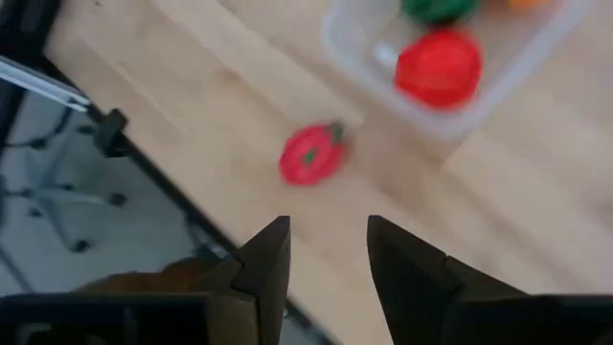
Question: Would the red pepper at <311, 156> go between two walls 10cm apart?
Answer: Yep.

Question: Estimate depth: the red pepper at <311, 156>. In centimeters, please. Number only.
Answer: 25.7

